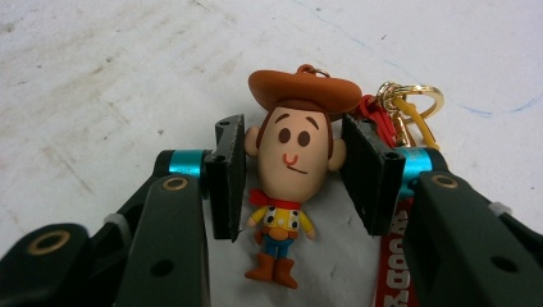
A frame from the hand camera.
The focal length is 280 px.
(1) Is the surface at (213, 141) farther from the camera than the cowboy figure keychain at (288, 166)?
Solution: Yes.
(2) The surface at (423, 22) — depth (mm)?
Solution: 150
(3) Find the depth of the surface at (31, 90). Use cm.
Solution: 11.9
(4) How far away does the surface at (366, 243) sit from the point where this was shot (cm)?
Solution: 9.8
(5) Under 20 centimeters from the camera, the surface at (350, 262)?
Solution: Yes.
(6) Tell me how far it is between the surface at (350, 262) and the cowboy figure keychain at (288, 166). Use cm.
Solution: 4.3
